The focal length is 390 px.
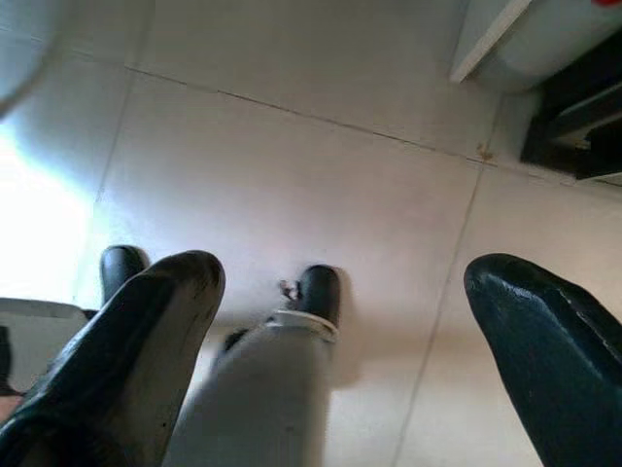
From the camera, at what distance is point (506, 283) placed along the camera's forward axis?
0.276 ft

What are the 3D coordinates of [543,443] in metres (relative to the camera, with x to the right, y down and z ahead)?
(0.043, 0.040, 0.072)

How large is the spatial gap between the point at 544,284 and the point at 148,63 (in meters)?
0.656

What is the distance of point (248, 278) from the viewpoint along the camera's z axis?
61.3cm

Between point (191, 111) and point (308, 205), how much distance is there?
0.230 metres

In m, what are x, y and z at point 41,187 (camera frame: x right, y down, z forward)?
(-0.430, -0.066, 0.620)

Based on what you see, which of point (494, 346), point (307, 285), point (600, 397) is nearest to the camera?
point (600, 397)

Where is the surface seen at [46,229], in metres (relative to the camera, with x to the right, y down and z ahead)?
(-0.425, 0.000, 0.624)

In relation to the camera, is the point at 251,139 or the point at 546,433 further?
the point at 251,139

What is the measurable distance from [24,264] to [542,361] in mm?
754

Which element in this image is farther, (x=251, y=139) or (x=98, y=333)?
(x=251, y=139)

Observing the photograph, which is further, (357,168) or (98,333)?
(357,168)

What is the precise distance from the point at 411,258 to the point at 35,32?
67.2cm

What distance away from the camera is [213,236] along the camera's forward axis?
0.612 metres

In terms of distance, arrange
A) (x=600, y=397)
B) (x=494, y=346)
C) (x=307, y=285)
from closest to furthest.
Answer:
1. (x=600, y=397)
2. (x=494, y=346)
3. (x=307, y=285)

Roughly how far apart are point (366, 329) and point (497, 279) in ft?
1.796

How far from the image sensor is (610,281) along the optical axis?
599mm

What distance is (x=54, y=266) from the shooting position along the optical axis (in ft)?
2.059

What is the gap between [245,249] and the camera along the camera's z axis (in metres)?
0.610

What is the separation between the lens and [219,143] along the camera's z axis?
0.602m

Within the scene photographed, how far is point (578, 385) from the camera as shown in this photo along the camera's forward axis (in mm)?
64

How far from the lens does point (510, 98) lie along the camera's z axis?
582mm

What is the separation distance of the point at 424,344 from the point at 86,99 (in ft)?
2.131
